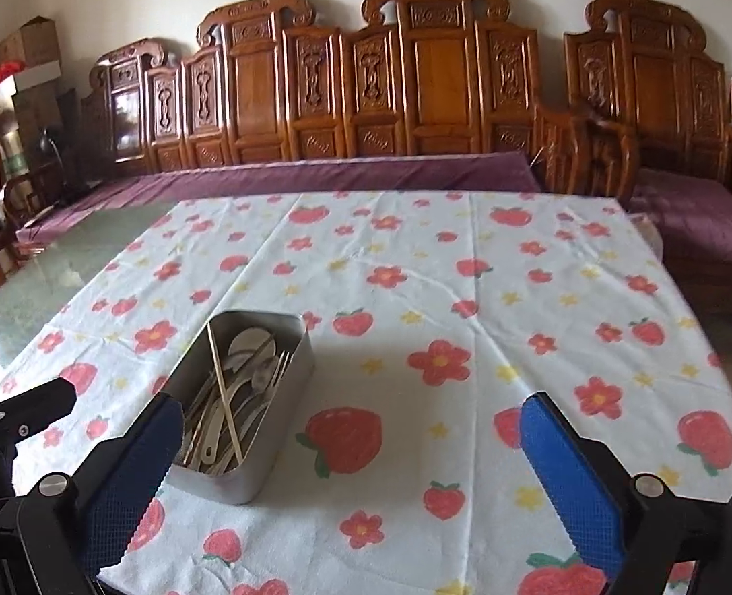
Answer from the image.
z offset pixel column 224, row 21 from pixel column 597, row 311 (m):
0.827
extra camera distance pixel column 461, row 38 compared to pixel column 621, row 328 (m):
0.742
pixel column 634, row 436/pixel column 109, row 94 farther from lens:
pixel column 109, row 94
depth of pixel column 234, row 395 (m):
0.404
